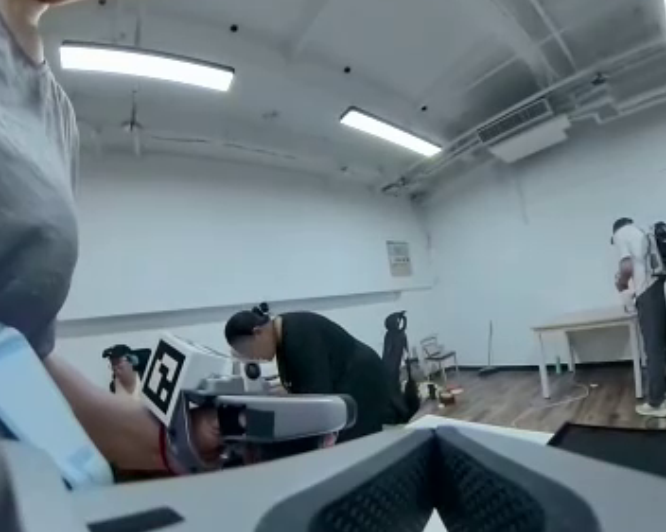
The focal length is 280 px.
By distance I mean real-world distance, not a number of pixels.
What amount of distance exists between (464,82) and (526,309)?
2.95 meters

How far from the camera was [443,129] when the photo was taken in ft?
11.08

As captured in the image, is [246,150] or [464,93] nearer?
[464,93]

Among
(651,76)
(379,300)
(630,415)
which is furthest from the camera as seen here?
(379,300)

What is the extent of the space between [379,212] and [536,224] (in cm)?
232.3

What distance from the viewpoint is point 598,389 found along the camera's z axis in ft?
5.72

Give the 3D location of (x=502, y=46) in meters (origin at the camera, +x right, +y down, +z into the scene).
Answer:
(1.452, -2.220, 2.076)

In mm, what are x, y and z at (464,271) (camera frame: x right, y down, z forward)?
(1988, 71, 4036)

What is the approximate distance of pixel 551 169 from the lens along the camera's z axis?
2.83m

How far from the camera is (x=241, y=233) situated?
334.3cm

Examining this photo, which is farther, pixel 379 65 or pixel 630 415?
pixel 379 65

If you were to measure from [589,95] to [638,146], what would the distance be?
34.76 inches

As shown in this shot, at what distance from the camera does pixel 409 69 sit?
250.7cm

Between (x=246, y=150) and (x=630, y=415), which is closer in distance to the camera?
(x=630, y=415)

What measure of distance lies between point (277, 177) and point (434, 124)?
208.6 centimetres

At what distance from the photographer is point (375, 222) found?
4.29 metres

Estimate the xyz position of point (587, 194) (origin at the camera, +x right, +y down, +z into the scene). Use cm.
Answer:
(291.0, -94.7, 243.3)

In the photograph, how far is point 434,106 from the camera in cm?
299.8

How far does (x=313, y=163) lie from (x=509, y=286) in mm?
3092

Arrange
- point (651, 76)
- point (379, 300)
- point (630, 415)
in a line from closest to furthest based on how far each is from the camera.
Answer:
point (630, 415)
point (651, 76)
point (379, 300)

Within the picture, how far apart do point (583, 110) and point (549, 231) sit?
1536 mm

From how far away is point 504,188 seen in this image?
3.44 meters

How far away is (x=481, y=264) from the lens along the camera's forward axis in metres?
3.77
